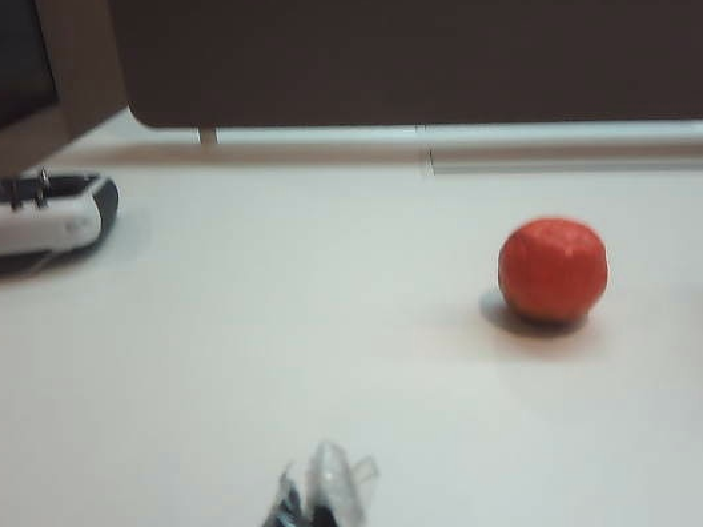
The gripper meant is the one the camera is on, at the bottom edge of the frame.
Report the depth value at the orange near (554,268).
[A] 4.6 inches [B] 8.4 inches [C] 15.6 inches [D] 28.8 inches
=> [C]
What lateral offset do the fingertips have to make up to be aligned with the orange near (554,268)?
[A] left by 5.2 inches [B] right by 5.2 inches
=> [B]
